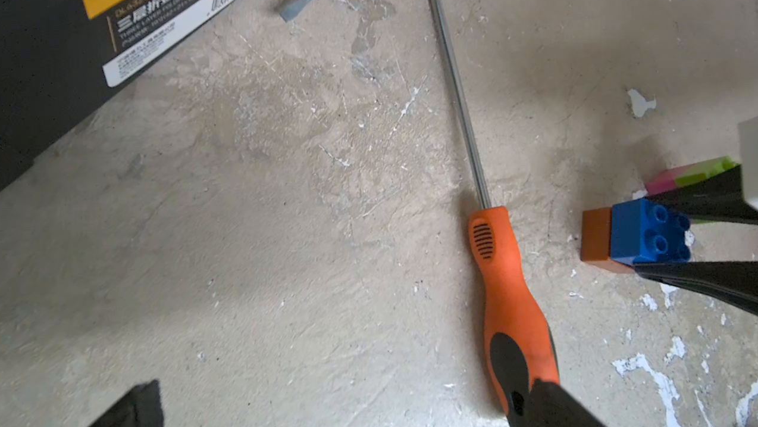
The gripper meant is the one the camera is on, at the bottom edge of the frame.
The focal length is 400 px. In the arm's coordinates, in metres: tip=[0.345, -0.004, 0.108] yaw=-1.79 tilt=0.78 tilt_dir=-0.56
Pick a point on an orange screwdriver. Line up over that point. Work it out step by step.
Orange screwdriver: pixel (518, 334)
Where the gripper would land: (284, 351)
Offset right in the picture ~ 0.110 m
Offset up in the picture ~ 0.006 m
Picture right, in the arm's axes = (cos(yaw), sin(yaw)) = (cos(-1.79), sin(-1.79)) = (-0.217, -0.976)
Picture up, in the arm's axes = (-sin(yaw), cos(yaw)) = (0.976, -0.217)
Move = offset right * picture right + offset up * picture up = 0.110 * (-0.217, -0.976) + 0.006 * (0.976, -0.217) = (-0.018, -0.109) m
New position = tip + move = (0.345, -0.004) + (-0.018, -0.109) = (0.327, -0.113) m
Distance to move = sqrt((-0.018)**2 + (-0.109)**2) = 0.110 m
Lined up before the move (within 0.02 m)? 0.110 >= 0.02, so no
